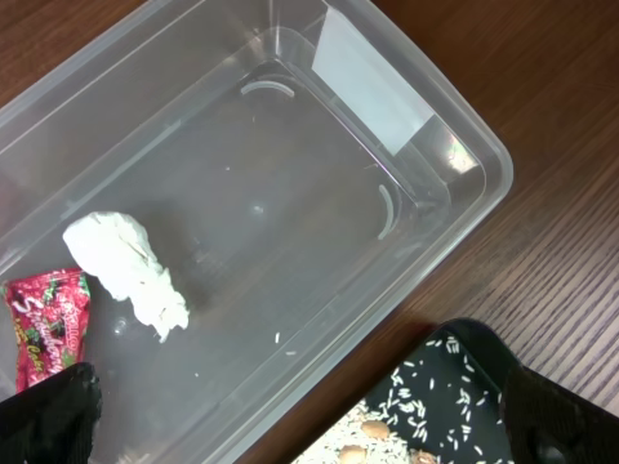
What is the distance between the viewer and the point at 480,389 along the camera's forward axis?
28.3cm

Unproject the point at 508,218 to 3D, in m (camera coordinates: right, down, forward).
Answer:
(0.145, -0.010, 0.307)

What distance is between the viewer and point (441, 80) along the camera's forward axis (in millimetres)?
208

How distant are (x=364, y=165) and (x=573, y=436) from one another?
0.244 m

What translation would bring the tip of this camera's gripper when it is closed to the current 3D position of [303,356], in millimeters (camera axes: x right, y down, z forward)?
(-2, 47, 179)

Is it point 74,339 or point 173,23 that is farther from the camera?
point 74,339

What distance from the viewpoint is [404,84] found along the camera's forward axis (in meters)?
0.225

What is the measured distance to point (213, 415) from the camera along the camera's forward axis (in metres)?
0.268

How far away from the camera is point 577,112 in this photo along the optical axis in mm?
324

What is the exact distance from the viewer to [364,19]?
0.217 meters

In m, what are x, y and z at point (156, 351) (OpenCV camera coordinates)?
(-0.100, 0.078, 0.272)

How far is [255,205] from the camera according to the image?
0.956 ft

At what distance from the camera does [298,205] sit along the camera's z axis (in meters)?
0.293

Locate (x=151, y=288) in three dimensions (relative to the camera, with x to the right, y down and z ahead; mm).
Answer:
(-96, 34, 251)

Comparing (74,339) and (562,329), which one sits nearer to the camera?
(74,339)

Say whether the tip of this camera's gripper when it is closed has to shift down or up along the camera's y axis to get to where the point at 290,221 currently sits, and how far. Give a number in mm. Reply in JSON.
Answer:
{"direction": "up", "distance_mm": 42}

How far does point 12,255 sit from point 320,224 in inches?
8.17

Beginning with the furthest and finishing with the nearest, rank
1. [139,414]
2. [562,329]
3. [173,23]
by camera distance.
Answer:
1. [562,329]
2. [139,414]
3. [173,23]

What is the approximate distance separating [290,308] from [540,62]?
272 mm

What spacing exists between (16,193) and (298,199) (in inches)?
6.85

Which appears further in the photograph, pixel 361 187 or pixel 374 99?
pixel 361 187

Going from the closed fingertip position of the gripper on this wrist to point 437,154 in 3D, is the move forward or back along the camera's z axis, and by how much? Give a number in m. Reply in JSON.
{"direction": "forward", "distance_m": 0.148}

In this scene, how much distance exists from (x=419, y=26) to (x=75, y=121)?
0.258 meters

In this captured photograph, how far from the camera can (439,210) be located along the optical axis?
29.0 cm

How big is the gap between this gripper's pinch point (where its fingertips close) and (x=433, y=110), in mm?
173

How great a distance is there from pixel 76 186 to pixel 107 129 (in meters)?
0.050

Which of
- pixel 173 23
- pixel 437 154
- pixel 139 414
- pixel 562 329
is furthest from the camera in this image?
pixel 562 329
